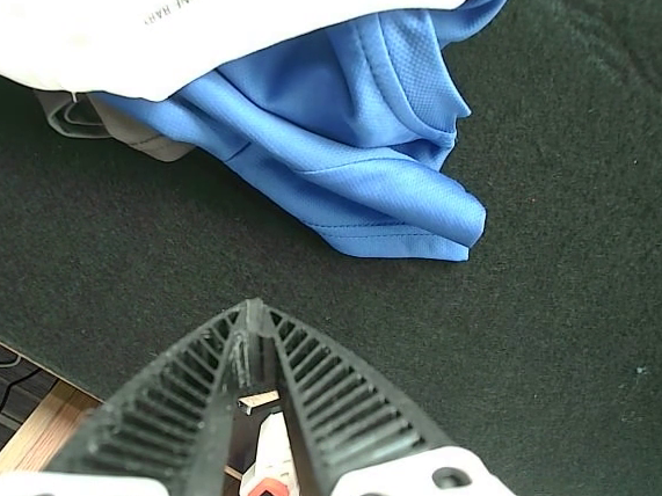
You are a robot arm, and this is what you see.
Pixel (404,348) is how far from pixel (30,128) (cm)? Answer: About 23.0 cm, straight-line.
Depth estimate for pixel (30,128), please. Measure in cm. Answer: Its depth is about 26.1 cm.
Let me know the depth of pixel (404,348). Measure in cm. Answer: Somewhere near 30.3 cm.
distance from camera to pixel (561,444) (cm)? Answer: It's 31.9 cm away.
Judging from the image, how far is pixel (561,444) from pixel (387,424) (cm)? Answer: Somewhere around 27.2 cm.
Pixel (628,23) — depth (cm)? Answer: Approximately 26.2 cm.
